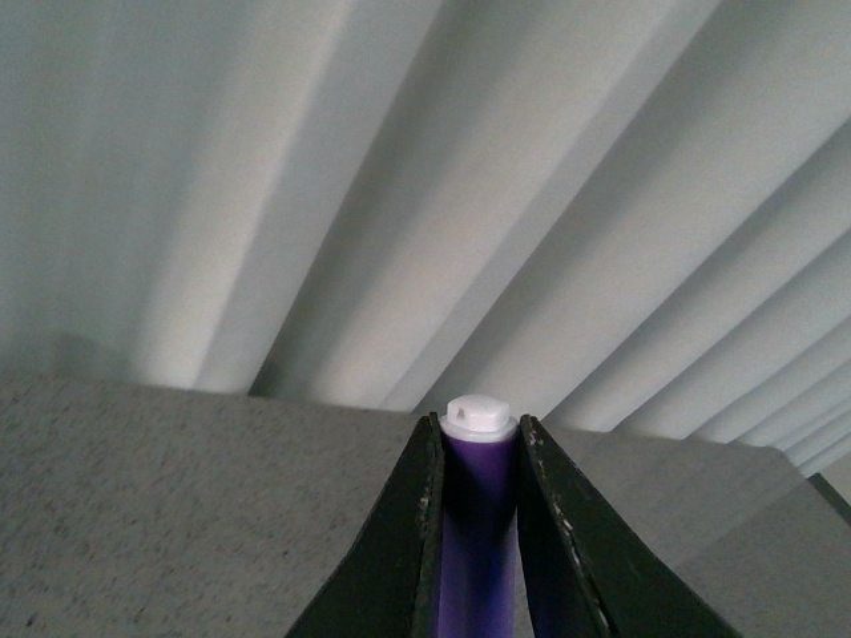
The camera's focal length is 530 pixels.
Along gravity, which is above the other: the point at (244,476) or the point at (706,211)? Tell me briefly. The one that's higher is the point at (706,211).
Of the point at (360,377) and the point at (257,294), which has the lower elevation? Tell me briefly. The one that's lower is the point at (360,377).
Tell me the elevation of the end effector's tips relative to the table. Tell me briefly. The tool tip's height over the table is 24.3cm.
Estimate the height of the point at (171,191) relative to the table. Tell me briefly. The point at (171,191) is 13.3cm above the table.
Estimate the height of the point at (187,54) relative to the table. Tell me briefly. Measured up from the table, the point at (187,54) is at 21.2cm.
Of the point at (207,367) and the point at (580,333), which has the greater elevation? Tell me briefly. The one that's higher is the point at (580,333).
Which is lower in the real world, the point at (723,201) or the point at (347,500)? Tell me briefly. The one that's lower is the point at (347,500).
